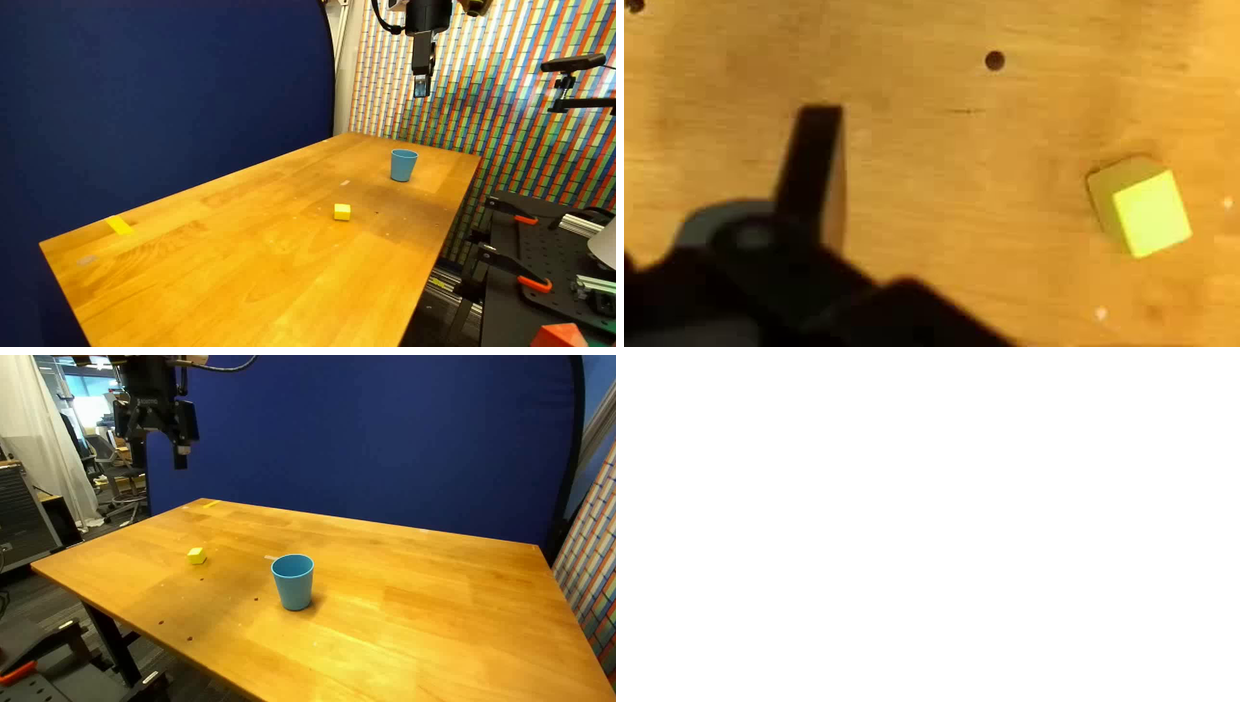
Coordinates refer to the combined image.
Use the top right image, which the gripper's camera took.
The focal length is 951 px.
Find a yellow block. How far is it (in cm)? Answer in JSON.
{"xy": [1143, 211], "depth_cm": 43.0}
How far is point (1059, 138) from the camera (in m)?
0.442
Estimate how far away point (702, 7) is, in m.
0.413
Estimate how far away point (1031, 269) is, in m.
0.452
